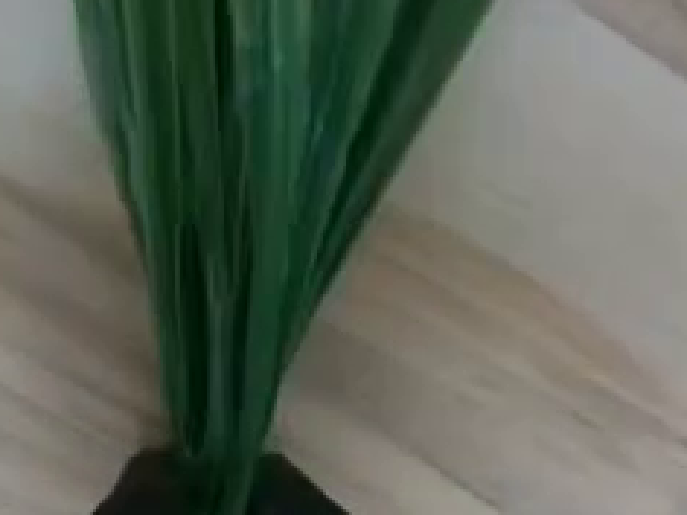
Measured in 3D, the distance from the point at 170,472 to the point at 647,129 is 5.9 cm.
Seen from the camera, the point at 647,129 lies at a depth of 10.3 cm.
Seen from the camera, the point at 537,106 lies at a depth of 10.1 cm.
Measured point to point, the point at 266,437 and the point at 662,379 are 4.3 cm apart.
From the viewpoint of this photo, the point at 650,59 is 10.1 cm away.
